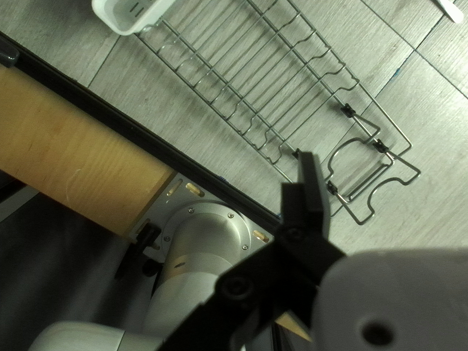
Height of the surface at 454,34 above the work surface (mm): 0
